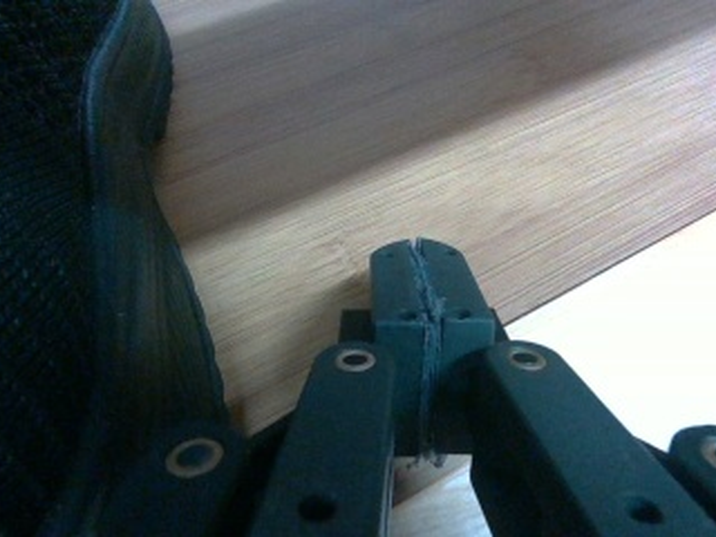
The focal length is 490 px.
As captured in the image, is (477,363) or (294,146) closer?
(477,363)

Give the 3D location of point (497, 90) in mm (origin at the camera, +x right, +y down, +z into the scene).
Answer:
(45, -57, 155)

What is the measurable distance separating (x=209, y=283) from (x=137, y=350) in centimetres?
4.8

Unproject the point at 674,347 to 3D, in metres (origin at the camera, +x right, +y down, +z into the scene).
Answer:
(0.073, 0.018, 0.110)

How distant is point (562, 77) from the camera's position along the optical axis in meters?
0.157

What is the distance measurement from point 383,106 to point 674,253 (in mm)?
93

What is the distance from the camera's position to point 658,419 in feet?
0.336

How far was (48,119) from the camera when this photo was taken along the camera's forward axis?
0.079 m

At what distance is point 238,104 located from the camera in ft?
0.522

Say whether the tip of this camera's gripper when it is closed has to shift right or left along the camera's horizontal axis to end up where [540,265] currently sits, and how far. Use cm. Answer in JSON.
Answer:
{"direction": "right", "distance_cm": 3.4}

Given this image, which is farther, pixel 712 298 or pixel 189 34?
pixel 189 34

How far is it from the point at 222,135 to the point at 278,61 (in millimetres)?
38

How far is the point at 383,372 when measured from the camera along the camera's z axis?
69 millimetres

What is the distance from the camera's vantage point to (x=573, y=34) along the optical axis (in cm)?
16.8

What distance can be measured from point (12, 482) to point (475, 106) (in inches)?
5.70

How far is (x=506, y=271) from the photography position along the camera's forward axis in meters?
0.120

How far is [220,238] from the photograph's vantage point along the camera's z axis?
131 millimetres

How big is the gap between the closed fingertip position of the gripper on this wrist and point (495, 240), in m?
0.031

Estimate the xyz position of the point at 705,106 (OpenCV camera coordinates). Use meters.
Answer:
(0.107, -0.050, 0.146)

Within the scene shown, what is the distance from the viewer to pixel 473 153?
0.142 meters

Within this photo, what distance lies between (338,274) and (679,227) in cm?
8.9

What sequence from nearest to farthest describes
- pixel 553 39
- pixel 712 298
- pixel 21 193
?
pixel 21 193, pixel 712 298, pixel 553 39

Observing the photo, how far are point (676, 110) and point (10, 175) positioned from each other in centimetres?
16.9

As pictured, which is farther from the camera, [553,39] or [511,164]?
[553,39]

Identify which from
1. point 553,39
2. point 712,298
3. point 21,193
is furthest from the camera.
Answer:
point 553,39

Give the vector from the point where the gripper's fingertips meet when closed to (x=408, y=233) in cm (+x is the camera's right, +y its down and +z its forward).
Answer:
(0.2, -1.7, 1.5)

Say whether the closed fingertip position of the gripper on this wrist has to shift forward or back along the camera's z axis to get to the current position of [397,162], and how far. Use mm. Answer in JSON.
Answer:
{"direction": "forward", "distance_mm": 28}
